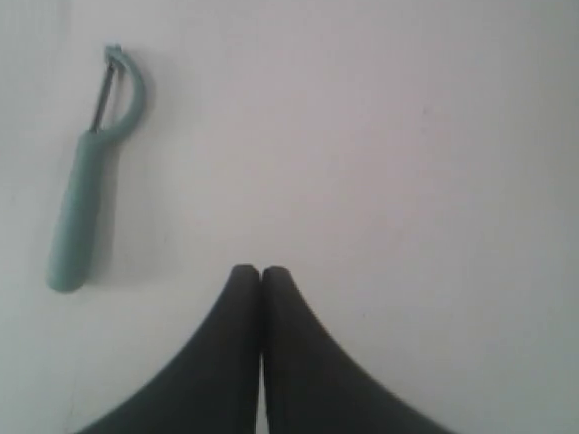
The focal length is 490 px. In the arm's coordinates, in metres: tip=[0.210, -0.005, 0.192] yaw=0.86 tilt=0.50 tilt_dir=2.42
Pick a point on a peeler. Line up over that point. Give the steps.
Peeler: pixel (73, 244)
Going straight down, the gripper lands at: (249, 266)
Error right in the image ≈ -0.103 m
Error up in the image ≈ 0.012 m
Image right, in the arm's axes = (cos(yaw), sin(yaw)) = (cos(0.86), sin(0.86)) = (0.652, 0.758)
Image up, in the arm's axes = (-sin(yaw), cos(yaw)) = (-0.758, 0.652)
Move = error right × image right + error up × image up = -0.103 × (0.652, 0.758) + 0.012 × (-0.758, 0.652) = (-0.076, -0.070) m
Goal = tip + move = (0.210, -0.005) + (-0.076, -0.070) = (0.134, -0.075) m
Distance to move = √((-0.076)² + (-0.070)²) = 0.103 m
Lined up before moving (within 0.02 m)? 0.103 ≥ 0.02, so no
